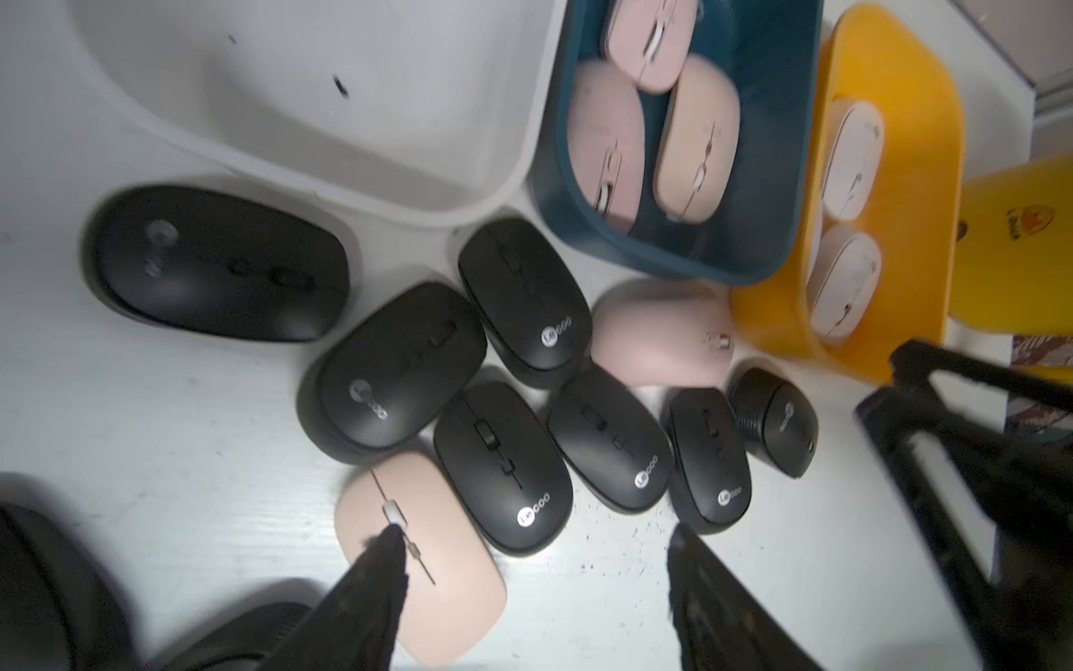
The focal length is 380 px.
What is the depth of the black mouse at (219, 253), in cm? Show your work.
Actual size ≈ 5.5 cm
Edges: (203, 332), (231, 196)
Size in pixels = √((231 − 203)² + (332 − 196)²) = 139 px
Depth = focal length × actual size / size in pixels = 380 × 5.5 / 139 = 15.0 cm
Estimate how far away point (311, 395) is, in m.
0.169
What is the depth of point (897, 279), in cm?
31.7
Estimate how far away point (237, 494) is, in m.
0.180
